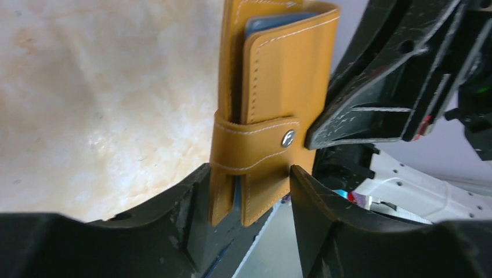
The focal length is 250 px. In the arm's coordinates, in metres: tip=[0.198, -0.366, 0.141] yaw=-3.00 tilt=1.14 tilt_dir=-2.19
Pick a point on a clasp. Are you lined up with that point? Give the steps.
Clasp: at (288, 138)
Spot straight below the gripper: (250, 171)
Gap right in the image: about -0.006 m (as if seen from straight overhead; perspective puts the point's pixel right of the landing spot)
Gap up in the image: about 0.023 m
Image right, in the arm's axes = (cos(yaw), sin(yaw)) = (cos(-3.00), sin(-3.00)) = (-0.990, -0.141)
Image up, in the arm's axes = (-sin(yaw), cos(yaw)) = (0.141, -0.990)
Move = gap right * image right + gap up * image up = -0.006 * (-0.990, -0.141) + 0.023 * (0.141, -0.990) = (0.009, -0.022) m
New position = tip + move = (0.198, -0.366) + (0.009, -0.022) = (0.207, -0.388) m
Distance to move = sqrt(0.009^2 + (-0.022)^2) = 0.024 m
Lined up (within 0.02 m)? 0.024 >= 0.02, so no
